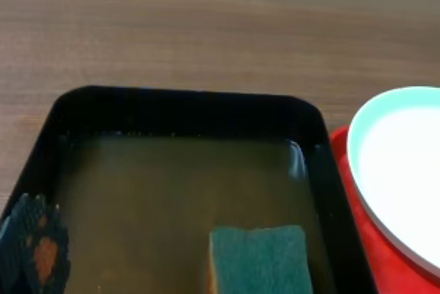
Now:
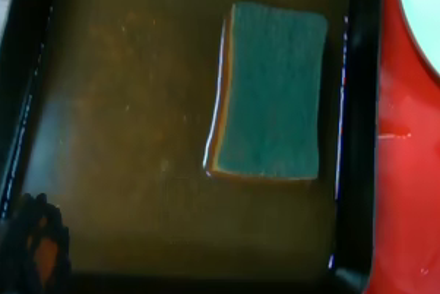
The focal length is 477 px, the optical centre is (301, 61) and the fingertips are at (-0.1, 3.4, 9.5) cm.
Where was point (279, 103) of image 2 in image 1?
out of view
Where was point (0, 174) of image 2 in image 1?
out of view
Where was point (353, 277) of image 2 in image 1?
out of view
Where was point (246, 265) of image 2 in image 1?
out of view
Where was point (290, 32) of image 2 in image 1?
[270, 247]
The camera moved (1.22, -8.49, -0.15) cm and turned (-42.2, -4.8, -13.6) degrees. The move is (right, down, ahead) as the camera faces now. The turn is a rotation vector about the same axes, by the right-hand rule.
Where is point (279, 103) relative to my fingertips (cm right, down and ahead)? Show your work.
Same point in image 1: out of view, so can't triangulate
Depth by eye ~ 24.7 cm
Right of the camera = (x - centre x) * depth / focal length = (279 - 301) * 24.7 / 477 = -1.1 cm
Down from the camera = (y - centre y) * depth / focal length = (103 - 61) * 24.7 / 477 = 2.2 cm
Offset = (right, down, depth) - fingertips = (-1.1, 2.2, 24.7) - (-0.1, 3.4, 9.5) = (-1.0, -1.2, 15.2) cm
Between the fingers? no
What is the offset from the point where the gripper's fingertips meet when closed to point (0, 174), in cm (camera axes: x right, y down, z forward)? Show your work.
Same point in image 1: out of view, so can't triangulate
Depth by eye ~ 22.5 cm
Right of the camera ~ -14.4 cm
Down from the camera ~ 5.4 cm
Offset = (right, down, depth) - fingertips = (-14.4, 5.4, 22.5) - (-0.1, 3.4, 9.5) = (-14.3, 2.0, 13.0) cm
Between the fingers? no
